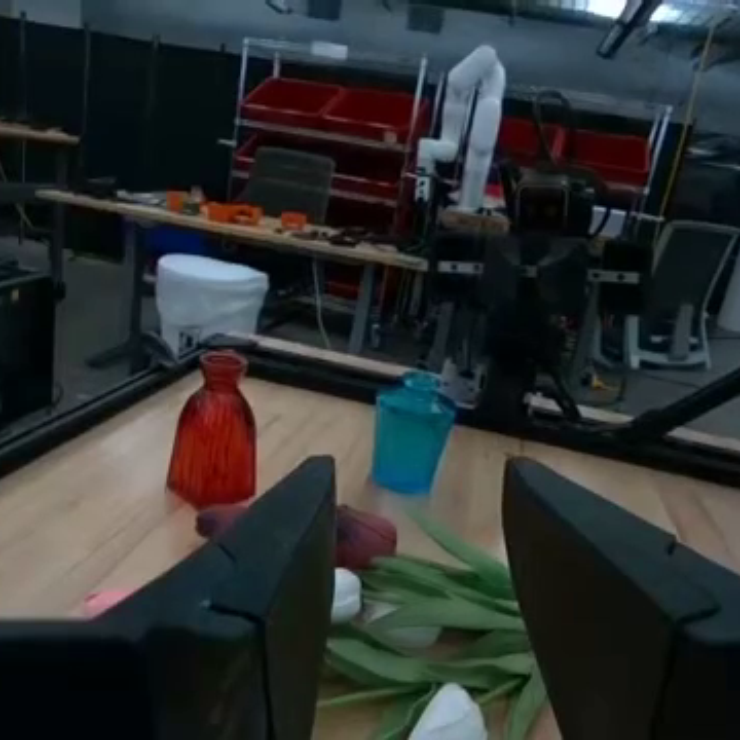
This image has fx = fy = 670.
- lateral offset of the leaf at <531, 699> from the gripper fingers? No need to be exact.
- 3 inches right
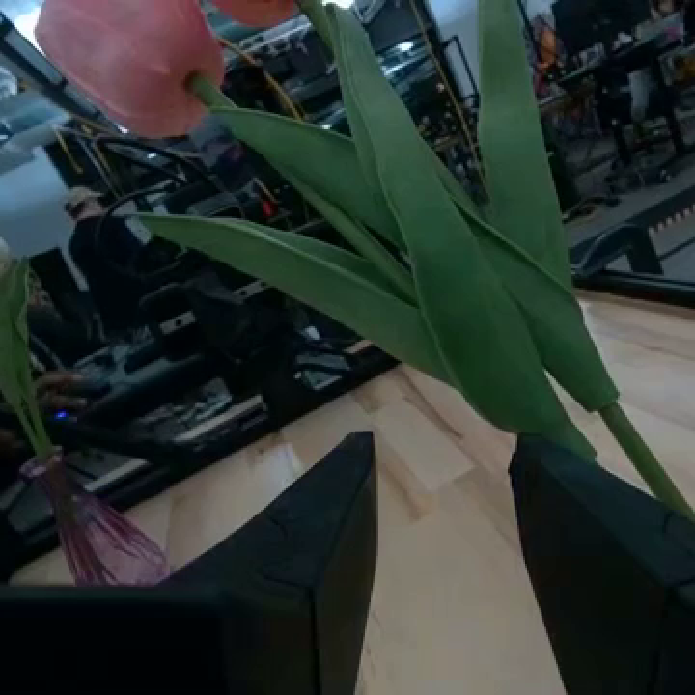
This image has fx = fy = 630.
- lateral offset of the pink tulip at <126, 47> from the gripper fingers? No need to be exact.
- 3 inches left
